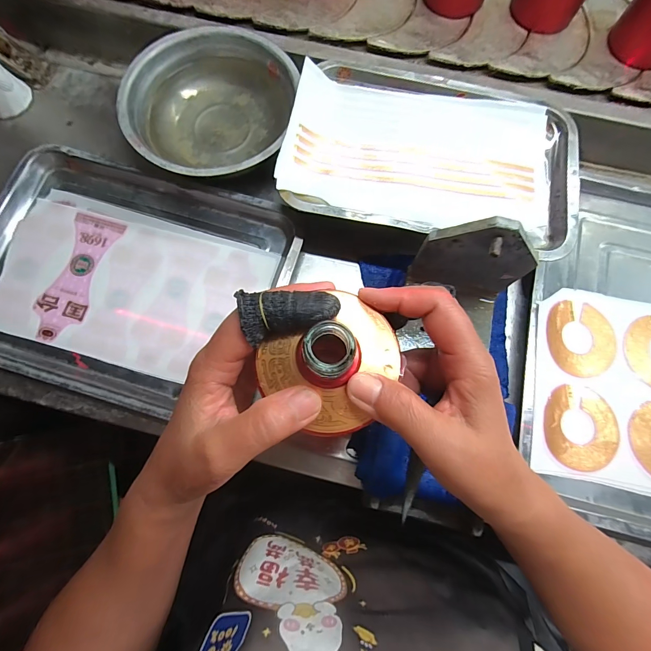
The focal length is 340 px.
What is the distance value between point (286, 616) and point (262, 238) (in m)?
0.34

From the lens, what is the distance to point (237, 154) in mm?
418

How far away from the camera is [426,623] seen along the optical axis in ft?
0.71

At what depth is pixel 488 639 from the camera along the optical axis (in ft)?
0.66

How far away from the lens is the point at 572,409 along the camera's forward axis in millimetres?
346

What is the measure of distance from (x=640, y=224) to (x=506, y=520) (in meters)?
0.43

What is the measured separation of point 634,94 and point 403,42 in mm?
288

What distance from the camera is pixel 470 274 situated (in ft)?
1.13

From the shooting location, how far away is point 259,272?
381mm

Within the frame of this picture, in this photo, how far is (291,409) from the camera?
16.5 centimetres

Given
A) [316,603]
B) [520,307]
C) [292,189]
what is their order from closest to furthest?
[316,603] → [292,189] → [520,307]

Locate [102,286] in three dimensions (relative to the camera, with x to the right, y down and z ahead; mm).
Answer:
(-251, -44, 376)

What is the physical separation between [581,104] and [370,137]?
0.27 metres

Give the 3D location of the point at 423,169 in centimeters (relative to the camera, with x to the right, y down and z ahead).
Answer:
(10.9, -17.4, 37.8)

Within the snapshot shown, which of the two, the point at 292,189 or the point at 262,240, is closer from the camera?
the point at 292,189

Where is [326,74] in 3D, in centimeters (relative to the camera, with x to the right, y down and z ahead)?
(0.1, -28.8, 39.1)

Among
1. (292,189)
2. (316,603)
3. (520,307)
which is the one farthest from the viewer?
(520,307)

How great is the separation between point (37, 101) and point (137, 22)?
0.17 m

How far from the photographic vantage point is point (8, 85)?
16.28 inches

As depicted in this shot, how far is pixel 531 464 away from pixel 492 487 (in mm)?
195

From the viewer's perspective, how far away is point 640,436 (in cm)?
34.7

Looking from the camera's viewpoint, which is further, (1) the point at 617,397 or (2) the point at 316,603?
(1) the point at 617,397
